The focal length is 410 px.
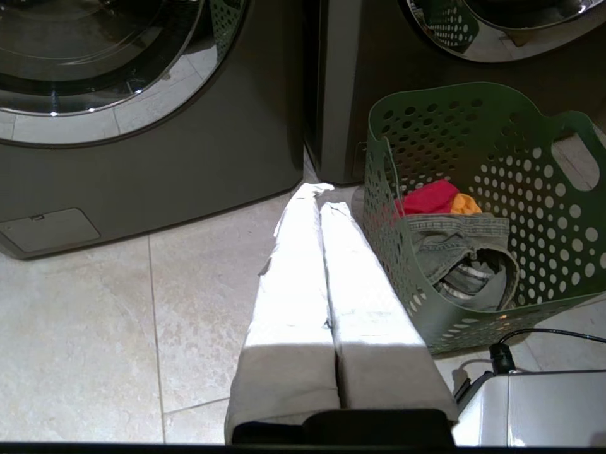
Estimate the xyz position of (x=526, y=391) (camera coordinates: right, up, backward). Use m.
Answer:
(0.257, -0.191, -0.486)

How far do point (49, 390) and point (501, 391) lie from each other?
0.73 m

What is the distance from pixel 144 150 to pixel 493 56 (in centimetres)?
61.8

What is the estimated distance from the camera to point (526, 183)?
692 millimetres

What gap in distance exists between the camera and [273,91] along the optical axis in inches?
27.41

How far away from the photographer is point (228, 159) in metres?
0.78

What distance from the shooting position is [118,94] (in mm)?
601

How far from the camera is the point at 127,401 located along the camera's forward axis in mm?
698

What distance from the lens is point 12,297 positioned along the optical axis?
0.80m

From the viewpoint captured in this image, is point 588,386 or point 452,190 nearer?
point 588,386

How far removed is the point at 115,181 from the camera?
726 mm

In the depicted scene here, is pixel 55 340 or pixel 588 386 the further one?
pixel 55 340

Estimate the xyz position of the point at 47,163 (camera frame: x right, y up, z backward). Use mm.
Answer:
(-420, 104, -647)

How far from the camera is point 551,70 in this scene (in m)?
0.80

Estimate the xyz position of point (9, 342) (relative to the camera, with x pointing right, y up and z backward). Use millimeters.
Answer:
(-567, -222, -752)

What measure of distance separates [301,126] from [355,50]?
0.20 meters

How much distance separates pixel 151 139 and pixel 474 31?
1.809ft

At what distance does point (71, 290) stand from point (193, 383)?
33.0 cm

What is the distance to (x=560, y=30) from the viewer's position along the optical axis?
70.5 centimetres

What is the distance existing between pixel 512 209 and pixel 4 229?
0.93 metres

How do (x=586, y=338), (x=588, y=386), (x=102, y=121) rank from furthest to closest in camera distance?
(x=586, y=338) > (x=102, y=121) > (x=588, y=386)

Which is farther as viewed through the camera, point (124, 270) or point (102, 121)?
point (124, 270)

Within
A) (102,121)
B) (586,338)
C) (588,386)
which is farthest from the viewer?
(586,338)
